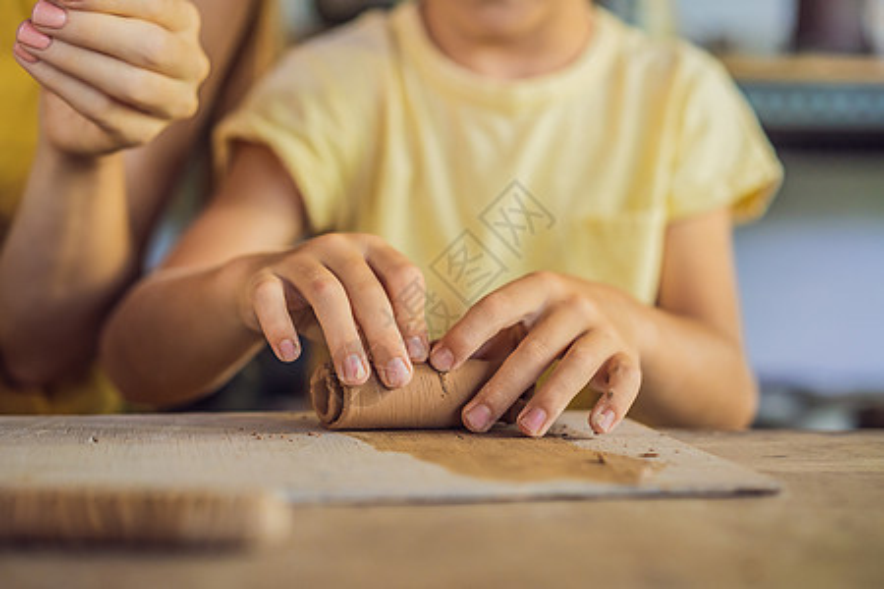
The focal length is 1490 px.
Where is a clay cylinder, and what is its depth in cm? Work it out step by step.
Location: (397, 403)
Edges: (313, 407), (490, 377)
Span in the image = √((490 - 313)² + (407 - 377)²) = 180 px
Actual span ≈ 8.0 cm
Depth = focal length × actual span / span in the image = 1490 × 8.0 / 180 = 66.2 cm
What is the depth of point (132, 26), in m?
0.684
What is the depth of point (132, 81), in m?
0.699
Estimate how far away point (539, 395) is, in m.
0.664
